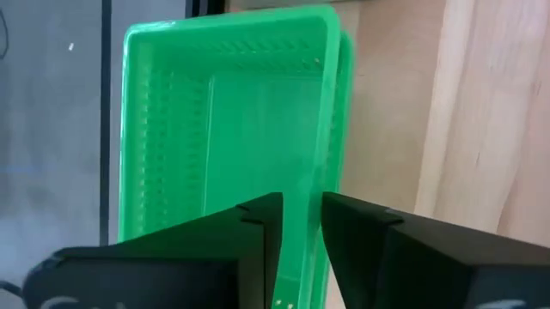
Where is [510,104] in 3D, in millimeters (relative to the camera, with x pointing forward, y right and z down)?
(149, 126, -29)

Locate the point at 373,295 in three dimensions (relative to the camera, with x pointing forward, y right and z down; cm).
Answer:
(6.6, 2.3, 3.3)

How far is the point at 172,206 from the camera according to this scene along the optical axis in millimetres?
203

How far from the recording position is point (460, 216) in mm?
161

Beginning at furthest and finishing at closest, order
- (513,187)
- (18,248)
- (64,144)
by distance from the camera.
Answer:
(18,248) → (64,144) → (513,187)

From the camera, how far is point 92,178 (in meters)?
1.303

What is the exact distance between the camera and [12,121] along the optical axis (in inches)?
61.48

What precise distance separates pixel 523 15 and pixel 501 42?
0.016 metres

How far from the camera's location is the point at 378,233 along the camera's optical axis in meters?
0.063

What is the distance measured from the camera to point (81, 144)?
1.322 meters

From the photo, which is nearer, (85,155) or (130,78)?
(130,78)

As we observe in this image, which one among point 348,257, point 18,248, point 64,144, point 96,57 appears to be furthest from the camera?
point 18,248

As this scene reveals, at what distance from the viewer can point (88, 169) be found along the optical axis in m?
1.310

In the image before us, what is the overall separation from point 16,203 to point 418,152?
7.008 feet

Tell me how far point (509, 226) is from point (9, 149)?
2204mm

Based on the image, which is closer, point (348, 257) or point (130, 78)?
point (348, 257)

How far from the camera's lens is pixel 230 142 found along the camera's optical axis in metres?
0.210

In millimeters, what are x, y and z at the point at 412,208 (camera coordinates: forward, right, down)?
(171, 83, 31)

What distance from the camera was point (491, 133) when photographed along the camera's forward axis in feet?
0.501

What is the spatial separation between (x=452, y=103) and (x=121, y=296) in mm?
181

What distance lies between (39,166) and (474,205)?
6.272 ft

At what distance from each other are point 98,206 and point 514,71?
1523 millimetres

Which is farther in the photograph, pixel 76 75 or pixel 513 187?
pixel 76 75
